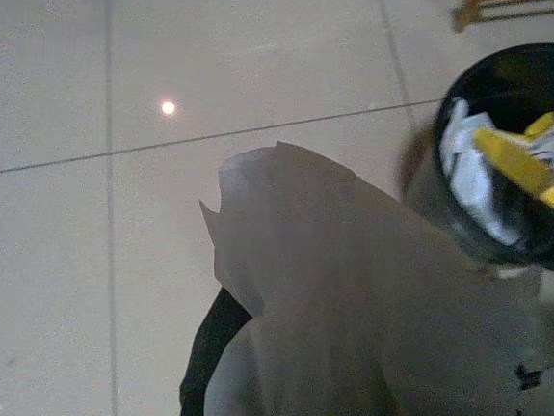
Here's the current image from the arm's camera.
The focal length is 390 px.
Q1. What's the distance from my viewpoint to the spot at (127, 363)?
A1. Close to 63.5 centimeters.

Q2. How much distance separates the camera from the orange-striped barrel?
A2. The camera can't see the orange-striped barrel from here.

